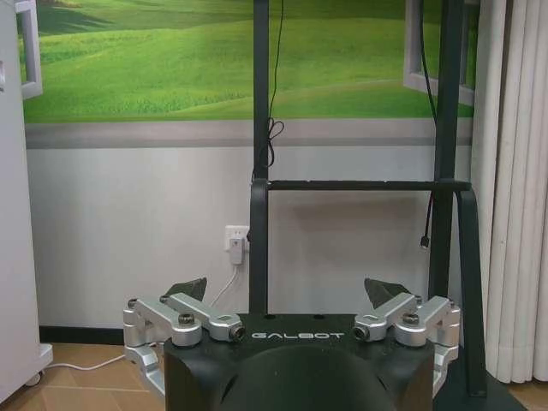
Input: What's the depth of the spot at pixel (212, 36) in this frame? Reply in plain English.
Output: Looking through the camera, the spot at pixel (212, 36) is about 104.8 cm away.
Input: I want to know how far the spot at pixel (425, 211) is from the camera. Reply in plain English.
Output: The camera sees the spot at pixel (425, 211) at a depth of 106.9 cm.
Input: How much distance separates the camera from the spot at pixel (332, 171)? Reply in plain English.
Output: The spot at pixel (332, 171) appears at a camera distance of 107.2 cm.
